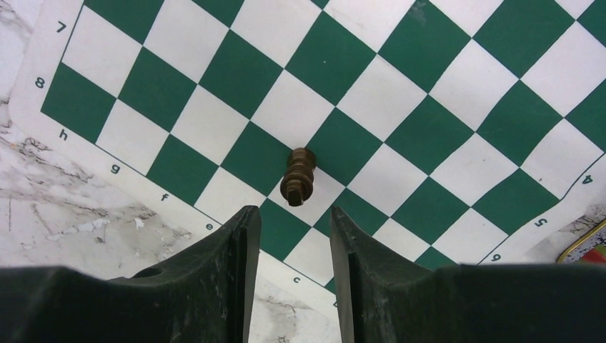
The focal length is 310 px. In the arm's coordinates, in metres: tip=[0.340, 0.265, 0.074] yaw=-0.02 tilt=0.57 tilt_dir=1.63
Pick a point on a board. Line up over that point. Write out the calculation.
Board: at (438, 94)
Going straight down, the gripper lands at: (295, 206)
Gap right in the image ≈ 0.081 m
Gap up in the image ≈ 0.052 m
Image right, in the arm's axes = (cos(yaw), sin(yaw)) = (cos(-0.02), sin(-0.02)) = (1.000, -0.020)
Image up, in the arm's axes = (-sin(yaw), cos(yaw)) = (0.020, 1.000)
Move = gap right · image right + gap up · image up = 0.081 · (1.000, -0.020) + 0.052 · (0.020, 1.000) = (0.082, 0.050) m
Goal = tip + move = (0.340, 0.265) + (0.082, 0.050) = (0.422, 0.315) m
Distance to move = √(0.082² + 0.050²) = 0.096 m
Lined up before moving (within 0.02 m)? 0.096 ≥ 0.02, so no
